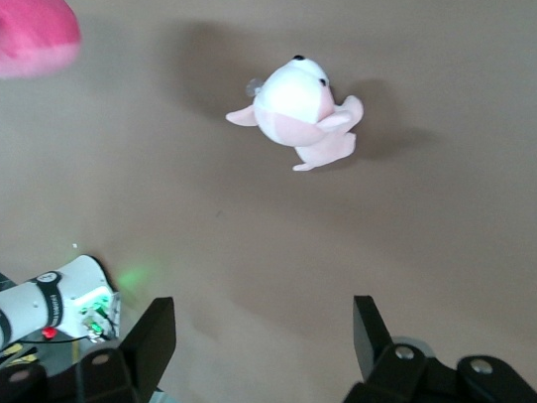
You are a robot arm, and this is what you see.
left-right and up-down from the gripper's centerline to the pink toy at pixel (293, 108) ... right 2.0 cm / up 9.7 cm
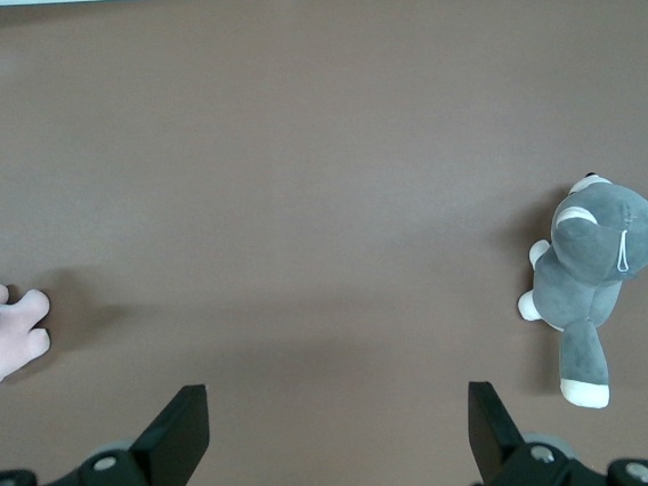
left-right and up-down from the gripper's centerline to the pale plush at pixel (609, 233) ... right 27.3 cm / up 2.0 cm
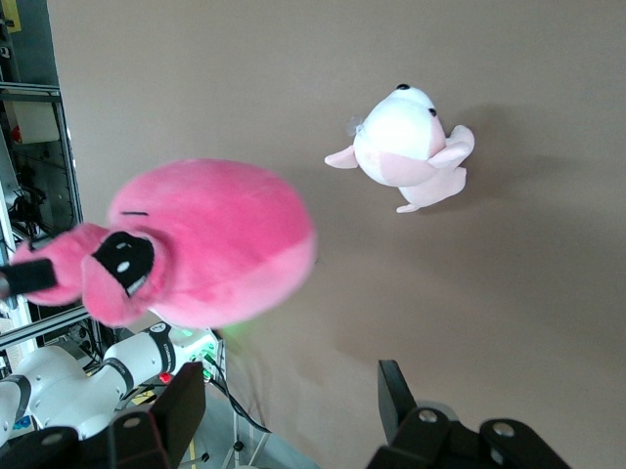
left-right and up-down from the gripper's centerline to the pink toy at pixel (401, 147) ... right 10.6 cm / up 12.7 cm
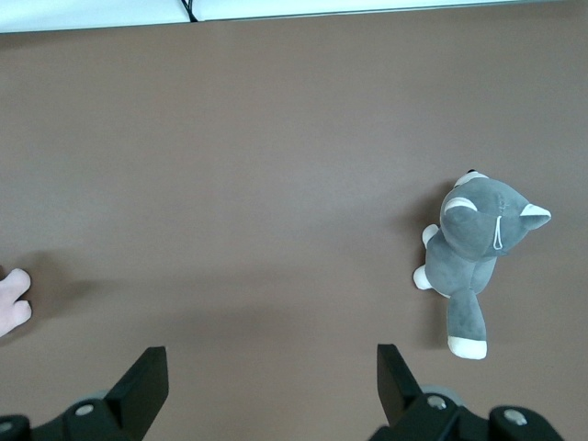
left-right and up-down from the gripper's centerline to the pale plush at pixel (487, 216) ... right 26.6 cm / up 3.2 cm
